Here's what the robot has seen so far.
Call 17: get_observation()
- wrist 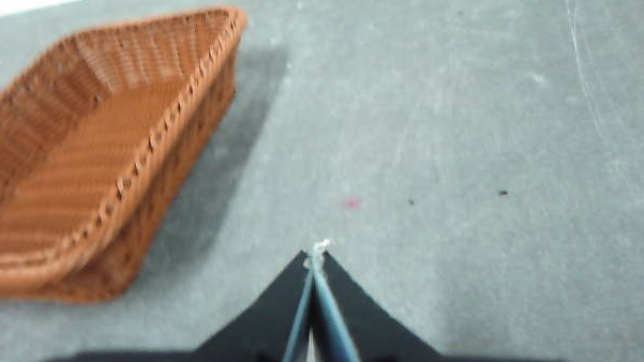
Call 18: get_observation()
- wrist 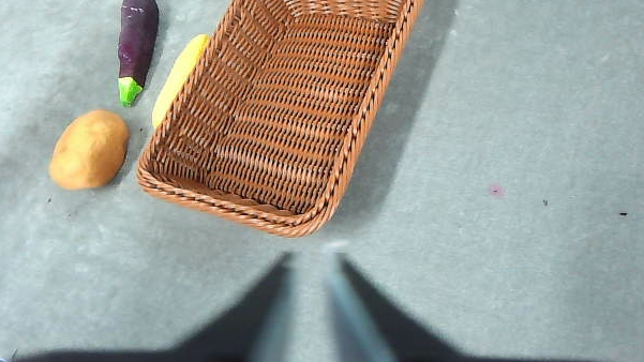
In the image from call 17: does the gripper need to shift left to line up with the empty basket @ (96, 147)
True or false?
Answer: True.
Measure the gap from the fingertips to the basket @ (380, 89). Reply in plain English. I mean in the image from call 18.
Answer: 28.1 centimetres, roughly.
